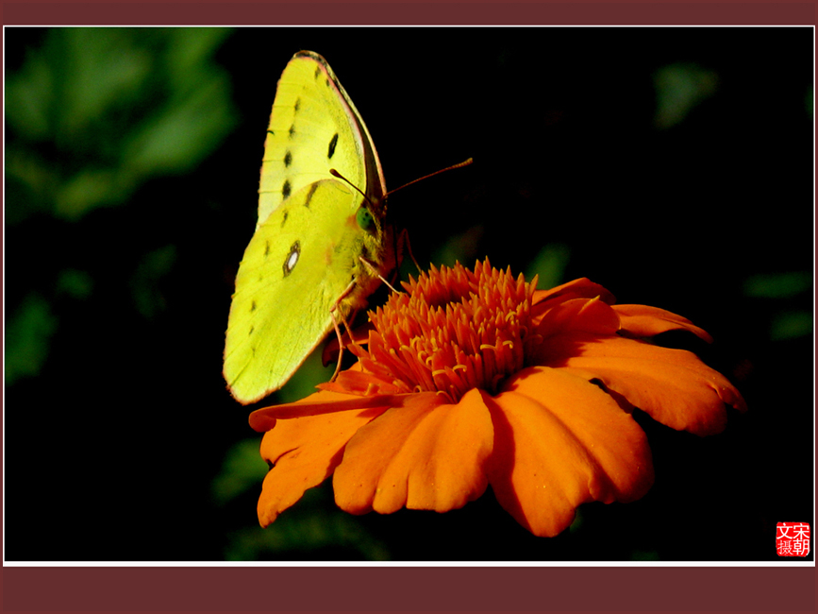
- Distance (the orange petal at (653, 380), the flower disc florets at (452, 331)) (millimeters): 18
- the flower disc florets measured width (millimeters): 16
- lens-to-flower disc florets distance (millimeters): 84
